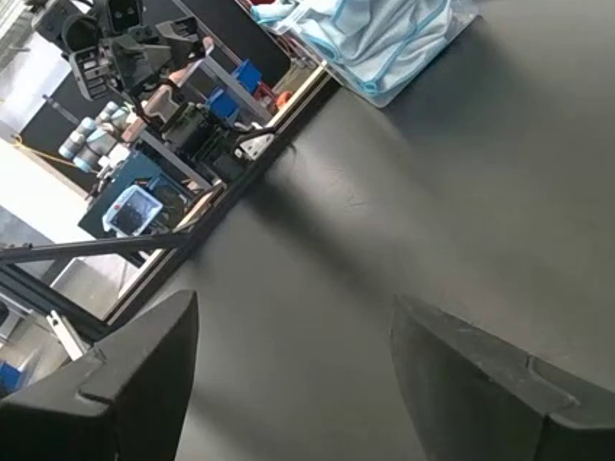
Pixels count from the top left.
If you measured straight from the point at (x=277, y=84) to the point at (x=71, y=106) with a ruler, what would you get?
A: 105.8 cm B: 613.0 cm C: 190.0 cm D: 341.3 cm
C: 190.0 cm
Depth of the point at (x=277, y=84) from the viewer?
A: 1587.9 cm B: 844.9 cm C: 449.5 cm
C: 449.5 cm
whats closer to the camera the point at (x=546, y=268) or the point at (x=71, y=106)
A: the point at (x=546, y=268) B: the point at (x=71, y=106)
A: the point at (x=546, y=268)
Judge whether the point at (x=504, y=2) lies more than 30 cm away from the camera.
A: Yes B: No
A: Yes
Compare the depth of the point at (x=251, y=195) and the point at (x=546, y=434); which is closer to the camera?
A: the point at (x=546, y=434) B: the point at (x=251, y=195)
A: the point at (x=546, y=434)
